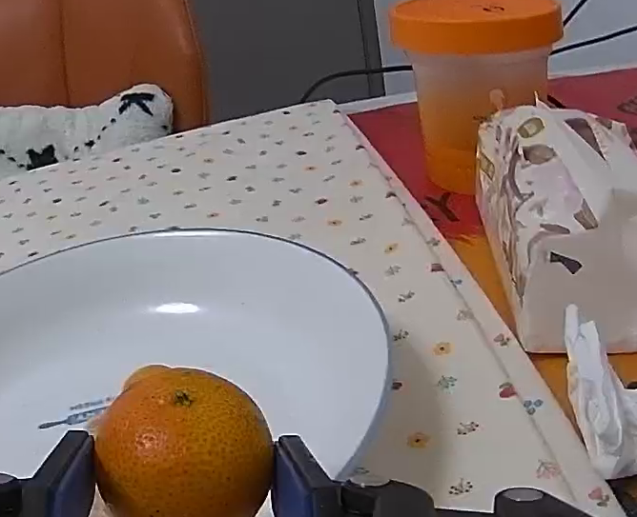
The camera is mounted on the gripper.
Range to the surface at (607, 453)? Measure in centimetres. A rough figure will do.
21cm or so.
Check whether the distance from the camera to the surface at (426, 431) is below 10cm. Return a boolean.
False
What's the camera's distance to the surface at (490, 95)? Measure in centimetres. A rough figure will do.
About 38cm from the camera.
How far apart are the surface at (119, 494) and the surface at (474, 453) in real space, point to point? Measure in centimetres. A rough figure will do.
It's about 14cm.
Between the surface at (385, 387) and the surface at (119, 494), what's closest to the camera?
It's the surface at (119, 494).
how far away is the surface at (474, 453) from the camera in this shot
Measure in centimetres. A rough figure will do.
Roughly 23cm.
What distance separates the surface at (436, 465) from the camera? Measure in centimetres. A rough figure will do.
Around 23cm.
